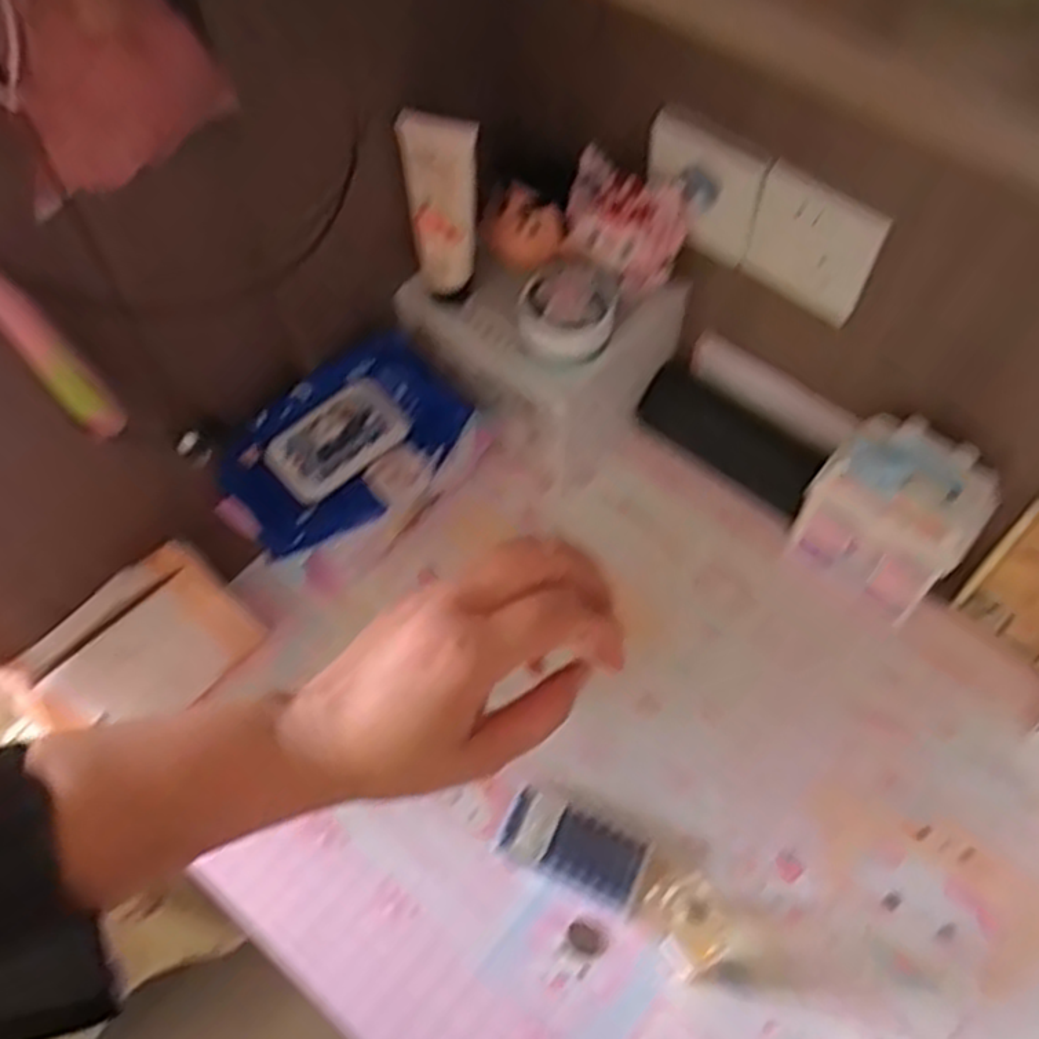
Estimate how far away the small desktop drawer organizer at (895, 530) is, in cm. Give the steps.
Edges: (972, 445), (865, 593)
Real span ≈ 13.4 cm
Span in pixels = √((972 - 865)² + (593 - 445)²) = 183 px
Focal length ≈ 960 px
Depth = focal length × real span / span in pixels = 960 × 13.4 / 183 = 70.3 cm
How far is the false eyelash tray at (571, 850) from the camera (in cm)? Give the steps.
Edges: (505, 817), (640, 879)
Real span ≈ 10.0 cm
Span in pixels = √((640 - 505)² + (879 - 817)²) = 149 px
Depth = focal length × real span / span in pixels = 960 × 10.0 / 149 = 64.4 cm
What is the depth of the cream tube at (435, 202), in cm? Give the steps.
Edges: (437, 115), (432, 294)
Real span ≈ 12.7 cm
Span in pixels = √((437 - 432)² + (294 - 115)²) = 179 px
Depth = focal length × real span / span in pixels = 960 × 12.7 / 179 = 68.1 cm
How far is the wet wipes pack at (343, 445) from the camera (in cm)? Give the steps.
Edges: (232, 525), (438, 372)
Real span ≈ 19.2 cm
Span in pixels = √((438 - 232)² + (525 - 372)²) = 257 px
Depth = focal length × real span / span in pixels = 960 × 19.2 / 257 = 71.7 cm
